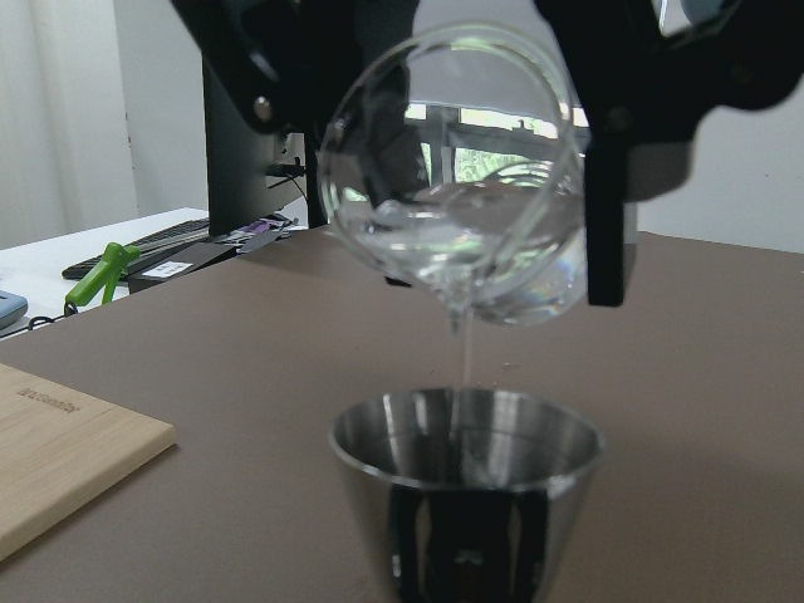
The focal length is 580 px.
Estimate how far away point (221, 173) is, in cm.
93.5
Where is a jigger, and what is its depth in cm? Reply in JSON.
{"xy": [475, 528], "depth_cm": 10.1}
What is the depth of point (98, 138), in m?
2.24
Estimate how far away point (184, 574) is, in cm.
34.9
